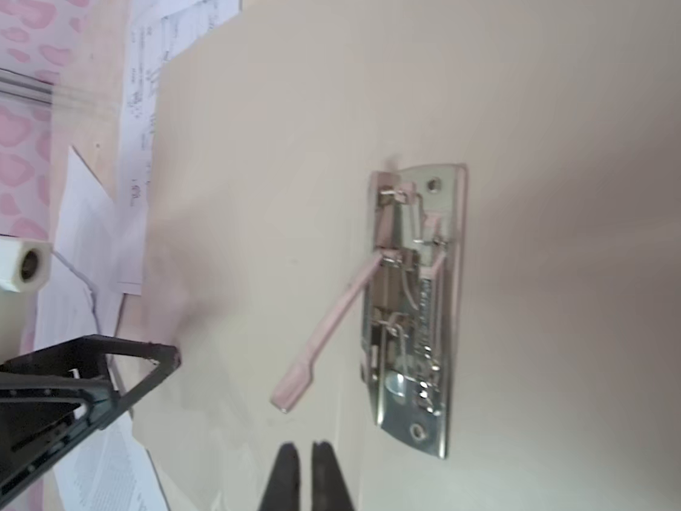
How far do the fingertips need to slide left or right to match up with the metal clip located at (421, 195)?
right 0.049 m

Up or down, going by the wrist camera, to point the end effector at the metal clip located at (421, 195)?
up

How far past the fingertips, in the pointing direction, is the metal clip located at (421, 195)?
0.087 m

